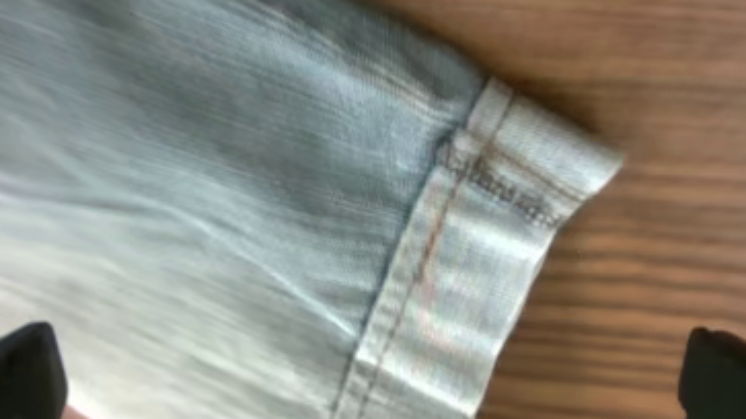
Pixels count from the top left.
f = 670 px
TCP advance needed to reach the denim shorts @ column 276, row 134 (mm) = 76
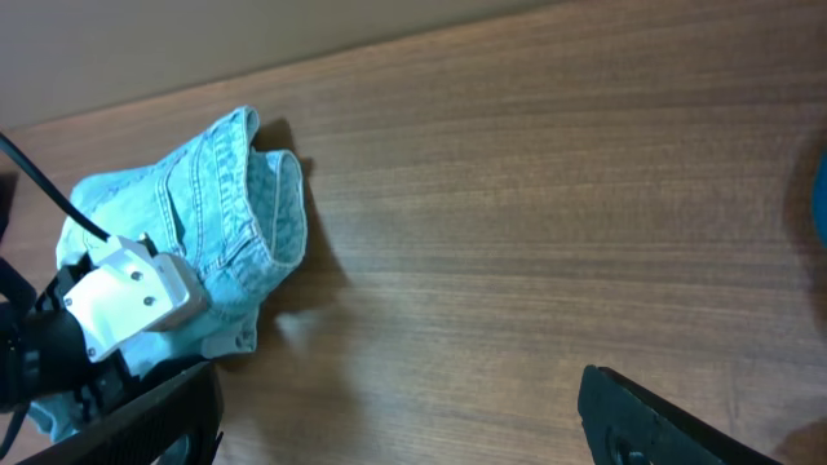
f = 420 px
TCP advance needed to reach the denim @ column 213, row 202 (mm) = 244
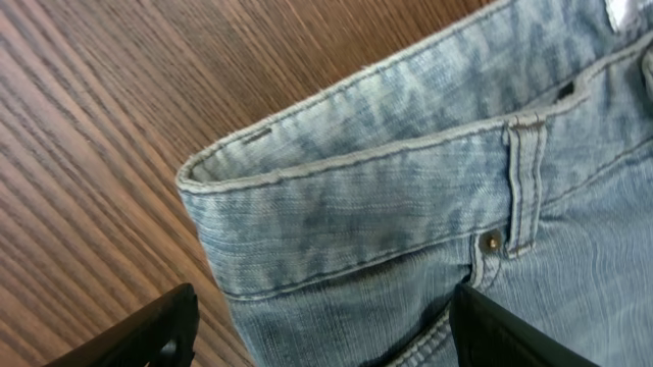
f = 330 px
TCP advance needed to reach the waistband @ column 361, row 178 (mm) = 14
